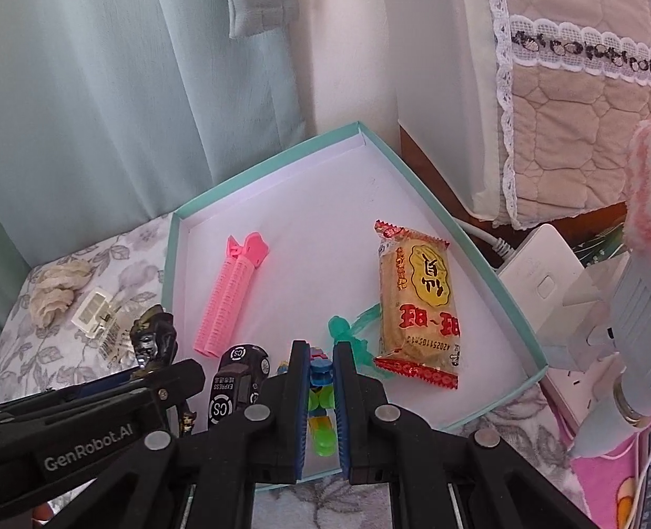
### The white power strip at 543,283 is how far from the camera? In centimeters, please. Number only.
20.8

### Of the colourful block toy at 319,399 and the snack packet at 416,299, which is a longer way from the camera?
snack packet

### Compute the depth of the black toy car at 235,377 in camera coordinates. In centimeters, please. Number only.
18.4

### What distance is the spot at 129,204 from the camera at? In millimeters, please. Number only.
375

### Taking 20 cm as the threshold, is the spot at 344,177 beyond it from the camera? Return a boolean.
True

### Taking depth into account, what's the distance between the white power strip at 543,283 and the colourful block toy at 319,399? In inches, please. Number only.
7.7

